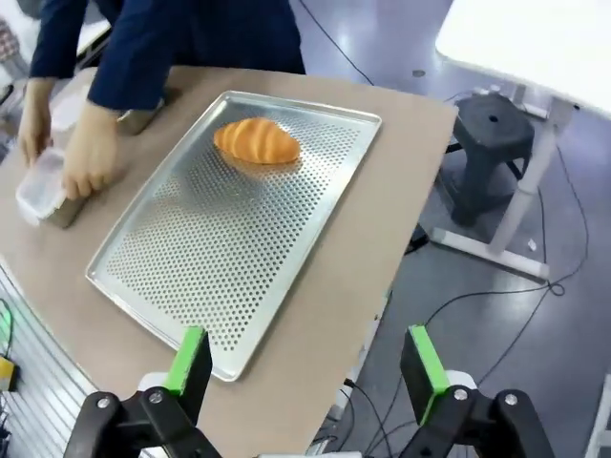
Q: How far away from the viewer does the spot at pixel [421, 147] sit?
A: Roughly 45.0 centimetres
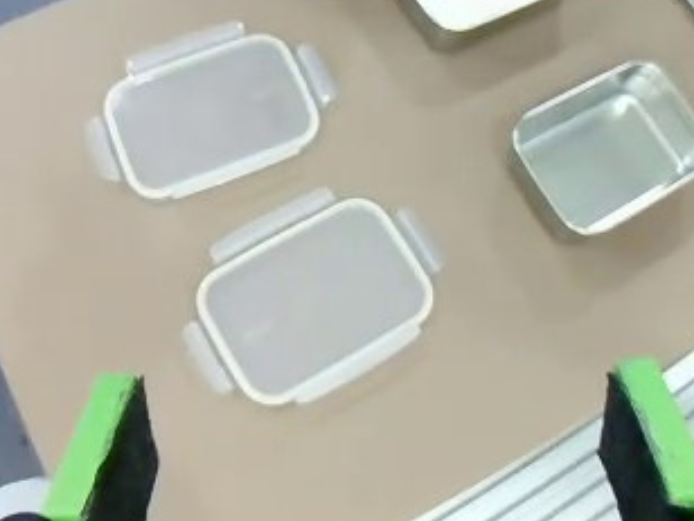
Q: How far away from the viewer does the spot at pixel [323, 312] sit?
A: Roughly 70.9 centimetres
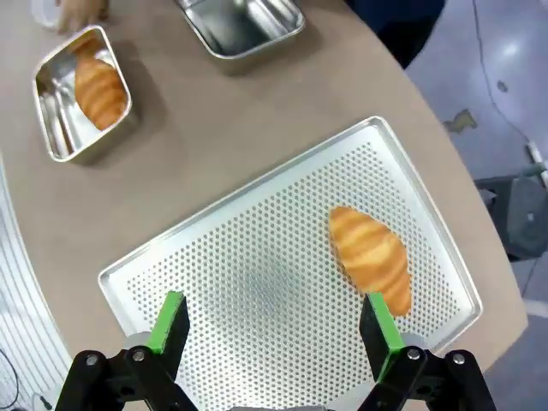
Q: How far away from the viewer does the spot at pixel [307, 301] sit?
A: Roughly 34.5 centimetres
